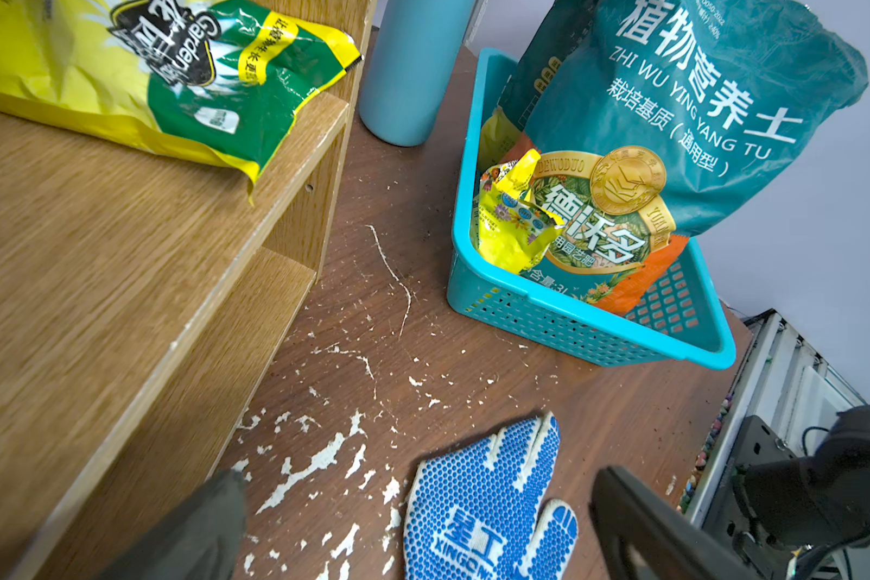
<question>Q: how far are the fingertips from the blue dotted glove at (482, 561)? Roughly is fine.</question>
<answer>Estimated at 211 mm.</answer>
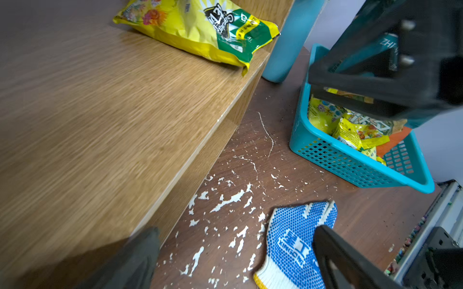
<question>Q: how far are the fingertips from the teal basket at (316, 146)? Roughly is fine.</question>
<answer>Estimated at 273 mm.</answer>
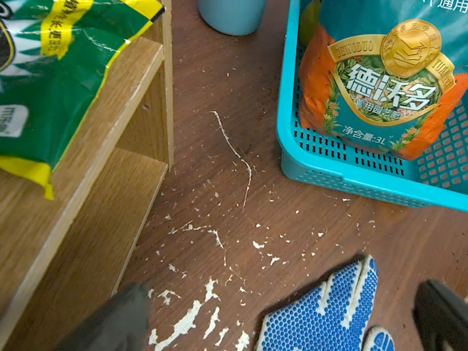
<question>Q: how far are the fingertips from the basket at (457, 176)? Roughly is fine.</question>
<answer>Estimated at 335 mm.</answer>
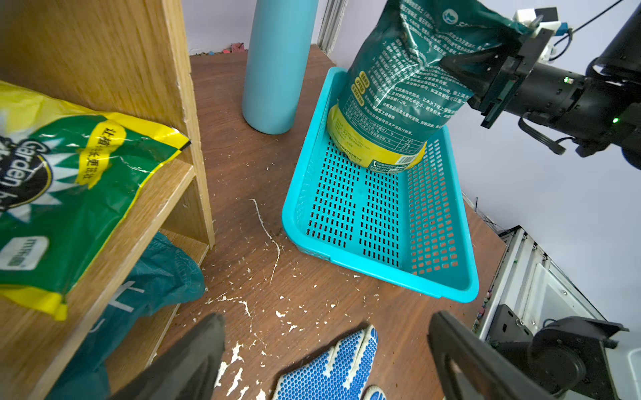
<question>Q: how far are the fingertips from the blue dotted glove at (332, 378)? Roughly is fine.</question>
<answer>Estimated at 224 mm.</answer>
